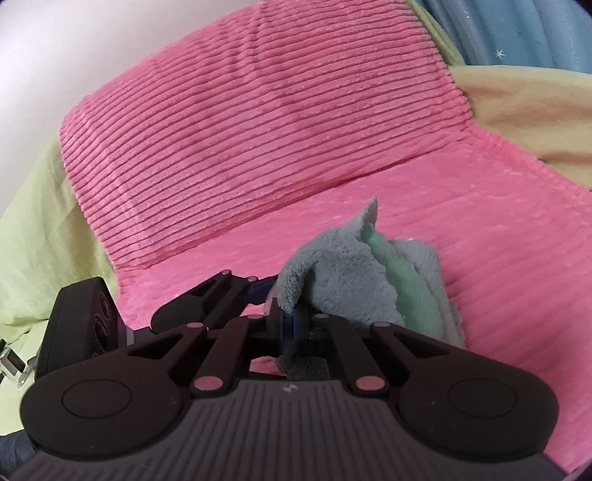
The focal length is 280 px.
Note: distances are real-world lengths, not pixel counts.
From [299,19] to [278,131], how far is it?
24.7 centimetres

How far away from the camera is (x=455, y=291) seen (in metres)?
0.196

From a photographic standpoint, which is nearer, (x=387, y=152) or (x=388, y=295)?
(x=388, y=295)

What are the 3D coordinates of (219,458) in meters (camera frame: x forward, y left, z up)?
(0.035, 0.014, -0.035)

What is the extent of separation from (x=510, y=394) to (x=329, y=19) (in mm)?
584

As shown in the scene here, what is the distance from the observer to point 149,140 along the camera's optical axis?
1.376ft

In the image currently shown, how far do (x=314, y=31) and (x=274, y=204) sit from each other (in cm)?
35.0

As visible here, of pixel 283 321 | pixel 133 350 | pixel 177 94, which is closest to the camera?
pixel 133 350

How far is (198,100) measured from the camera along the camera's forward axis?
1.339 ft

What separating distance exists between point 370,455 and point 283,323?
71mm

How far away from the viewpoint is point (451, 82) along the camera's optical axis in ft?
1.317

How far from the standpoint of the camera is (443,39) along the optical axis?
0.419 metres

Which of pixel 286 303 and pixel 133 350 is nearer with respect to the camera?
pixel 133 350

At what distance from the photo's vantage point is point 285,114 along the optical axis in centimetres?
43.9

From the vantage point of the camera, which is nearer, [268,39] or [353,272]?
[353,272]

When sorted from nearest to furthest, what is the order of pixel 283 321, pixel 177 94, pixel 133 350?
pixel 133 350
pixel 283 321
pixel 177 94

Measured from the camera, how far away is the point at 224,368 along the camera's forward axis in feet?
0.208

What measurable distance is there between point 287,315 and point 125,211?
0.495m

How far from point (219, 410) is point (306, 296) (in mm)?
73

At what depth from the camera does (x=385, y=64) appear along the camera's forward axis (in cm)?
40.4

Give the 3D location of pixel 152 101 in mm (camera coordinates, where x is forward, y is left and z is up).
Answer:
(399, 267, 270)

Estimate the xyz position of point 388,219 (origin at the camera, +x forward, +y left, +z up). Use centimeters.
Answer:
(33.6, -11.3, 3.7)

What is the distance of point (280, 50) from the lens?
409mm
